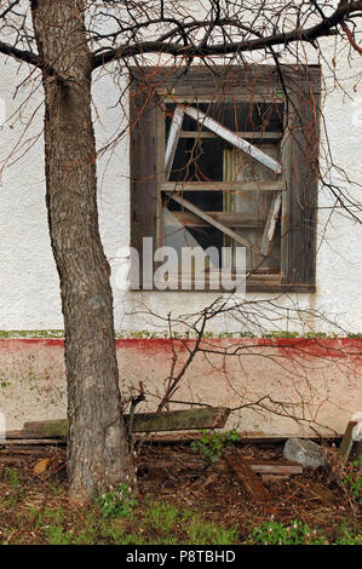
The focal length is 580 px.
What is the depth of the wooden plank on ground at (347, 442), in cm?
424.2
